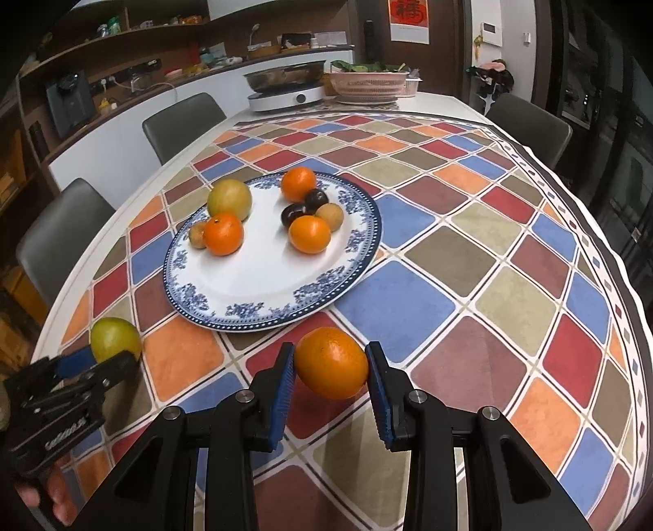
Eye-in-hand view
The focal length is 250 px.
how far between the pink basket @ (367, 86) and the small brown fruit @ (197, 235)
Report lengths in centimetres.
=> 58.8 centimetres.
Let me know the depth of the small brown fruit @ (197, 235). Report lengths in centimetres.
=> 21.8 centimetres.
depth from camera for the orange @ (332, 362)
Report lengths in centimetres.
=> 9.8 centimetres.
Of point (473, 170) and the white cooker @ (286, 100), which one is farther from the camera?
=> The white cooker @ (286, 100).
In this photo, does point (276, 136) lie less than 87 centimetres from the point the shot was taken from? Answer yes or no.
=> Yes.
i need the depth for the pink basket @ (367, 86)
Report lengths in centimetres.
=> 50.4 centimetres.
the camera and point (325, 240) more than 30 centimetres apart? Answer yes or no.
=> No.
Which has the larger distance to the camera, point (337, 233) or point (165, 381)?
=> Point (337, 233).
